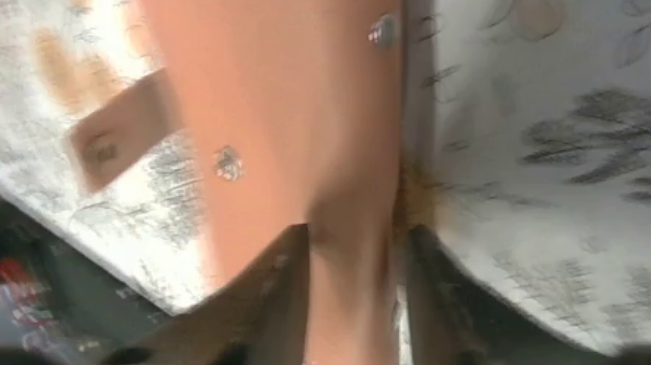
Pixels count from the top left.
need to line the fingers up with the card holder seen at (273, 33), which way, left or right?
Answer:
left
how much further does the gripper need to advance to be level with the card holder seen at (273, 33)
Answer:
~0.8 inches
